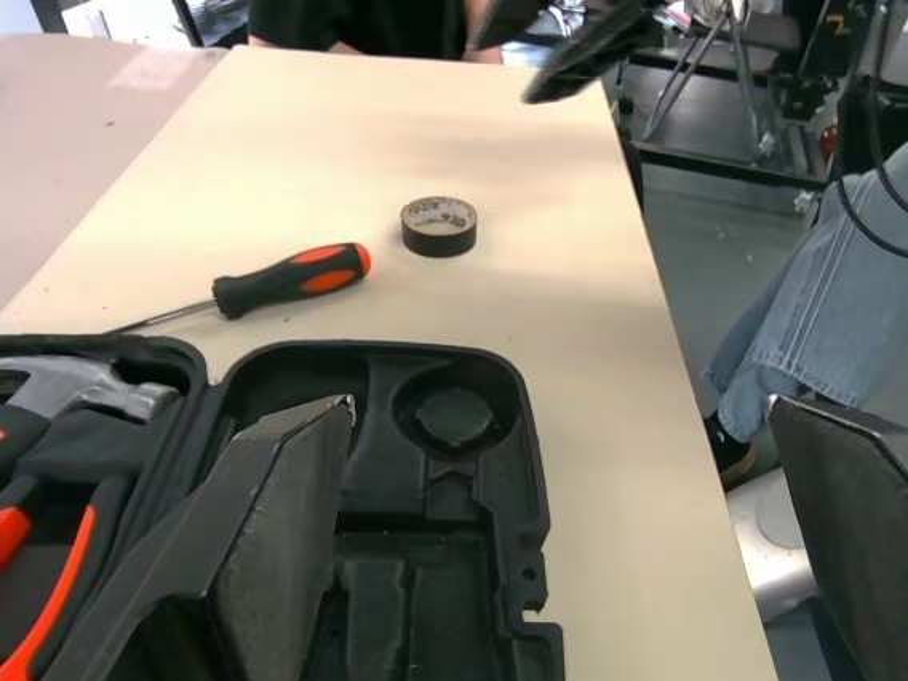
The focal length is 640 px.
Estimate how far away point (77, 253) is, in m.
0.389
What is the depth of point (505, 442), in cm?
27.5
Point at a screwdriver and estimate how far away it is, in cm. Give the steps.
Pixel: (314, 272)
Endpoints: (145, 318), (369, 258)
Span in pixels = sqrt((369 - 145)**2 + (318 - 258)**2) = 232 px
Physical span ~ 13.0 cm
Distance = focal length * physical span / span in pixels = 640 * 13.0 / 232 = 35.9 cm
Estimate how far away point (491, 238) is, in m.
0.437
